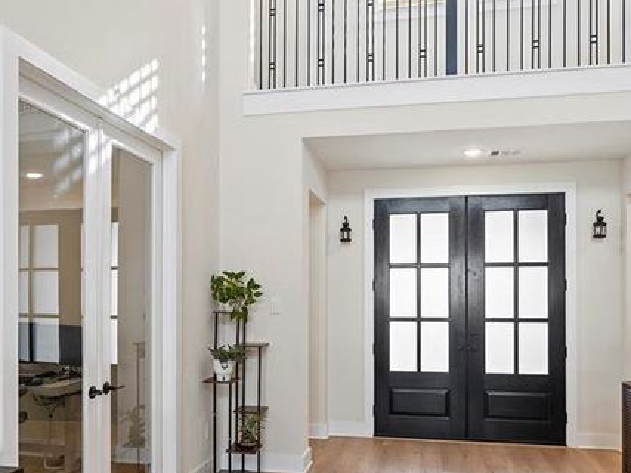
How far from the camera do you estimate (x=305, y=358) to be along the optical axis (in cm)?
451

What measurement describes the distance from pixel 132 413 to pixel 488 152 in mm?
3623

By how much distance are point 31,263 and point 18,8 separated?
3.35 ft

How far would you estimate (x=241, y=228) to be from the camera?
470 cm

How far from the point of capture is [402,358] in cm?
566

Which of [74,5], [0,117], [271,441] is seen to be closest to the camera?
[0,117]

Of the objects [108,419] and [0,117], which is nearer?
[0,117]

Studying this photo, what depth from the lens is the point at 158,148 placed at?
12.7ft

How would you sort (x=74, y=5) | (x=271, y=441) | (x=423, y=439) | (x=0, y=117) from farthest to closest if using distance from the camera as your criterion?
(x=423, y=439), (x=271, y=441), (x=74, y=5), (x=0, y=117)

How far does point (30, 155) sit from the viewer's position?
8.46 ft

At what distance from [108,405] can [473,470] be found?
9.59ft

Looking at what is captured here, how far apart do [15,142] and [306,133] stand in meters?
2.62

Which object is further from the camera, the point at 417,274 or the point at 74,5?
the point at 417,274

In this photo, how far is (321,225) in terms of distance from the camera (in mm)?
5922

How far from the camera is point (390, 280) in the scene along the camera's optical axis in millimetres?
5764

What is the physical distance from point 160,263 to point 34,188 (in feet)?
4.37

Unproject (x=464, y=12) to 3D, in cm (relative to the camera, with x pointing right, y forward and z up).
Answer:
(140, 582, 206)

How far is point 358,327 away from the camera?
5.75m

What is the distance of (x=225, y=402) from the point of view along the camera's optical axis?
4472 millimetres

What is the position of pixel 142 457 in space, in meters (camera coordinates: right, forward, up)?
(-1.07, 3.52, -1.37)

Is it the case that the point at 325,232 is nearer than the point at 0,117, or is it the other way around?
the point at 0,117

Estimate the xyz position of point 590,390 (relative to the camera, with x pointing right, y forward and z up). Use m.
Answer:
(2.50, 5.29, -1.42)

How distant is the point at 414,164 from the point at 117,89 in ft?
10.5
